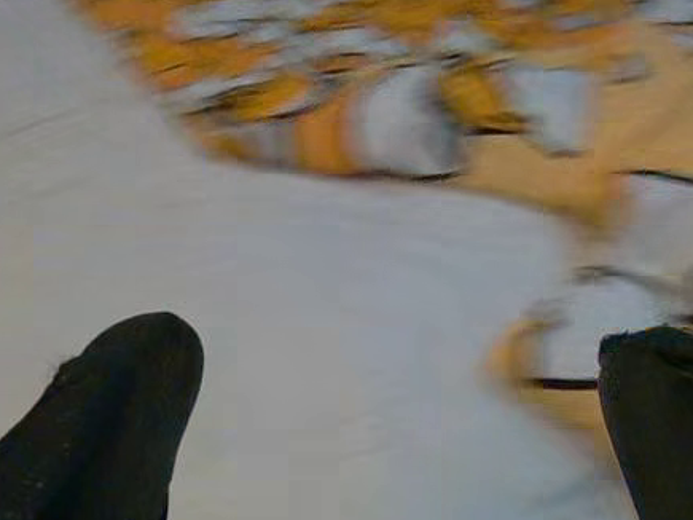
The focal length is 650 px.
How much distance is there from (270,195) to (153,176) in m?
0.108

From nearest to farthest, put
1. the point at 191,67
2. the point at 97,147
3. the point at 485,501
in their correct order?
1. the point at 485,501
2. the point at 97,147
3. the point at 191,67

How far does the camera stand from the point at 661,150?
1.512ft

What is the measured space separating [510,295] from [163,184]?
0.298 m

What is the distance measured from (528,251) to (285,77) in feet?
1.067

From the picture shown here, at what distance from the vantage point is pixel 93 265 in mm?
459

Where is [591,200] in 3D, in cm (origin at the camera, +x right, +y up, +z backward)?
(16.6, 4.0, -44.5)

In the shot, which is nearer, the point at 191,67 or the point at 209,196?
the point at 209,196

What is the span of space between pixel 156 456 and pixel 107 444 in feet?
0.051

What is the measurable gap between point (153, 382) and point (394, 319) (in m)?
0.325

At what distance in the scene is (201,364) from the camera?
0.103 metres

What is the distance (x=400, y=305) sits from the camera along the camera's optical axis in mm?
412

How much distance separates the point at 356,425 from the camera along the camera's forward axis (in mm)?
341

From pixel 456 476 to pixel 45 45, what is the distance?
0.754 meters

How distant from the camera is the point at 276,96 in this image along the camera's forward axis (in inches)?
23.92

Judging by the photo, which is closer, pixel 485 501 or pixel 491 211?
pixel 485 501

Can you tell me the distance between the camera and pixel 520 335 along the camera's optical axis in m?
0.358

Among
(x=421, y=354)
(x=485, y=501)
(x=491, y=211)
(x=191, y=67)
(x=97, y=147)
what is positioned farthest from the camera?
(x=191, y=67)

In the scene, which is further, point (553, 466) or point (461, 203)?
point (461, 203)

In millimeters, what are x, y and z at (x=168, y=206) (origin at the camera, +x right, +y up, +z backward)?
(-140, 41, -515)

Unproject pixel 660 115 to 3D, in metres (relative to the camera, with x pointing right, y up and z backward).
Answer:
(0.229, 0.105, -0.483)

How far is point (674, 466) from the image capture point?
81 mm

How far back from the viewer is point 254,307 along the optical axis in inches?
16.45
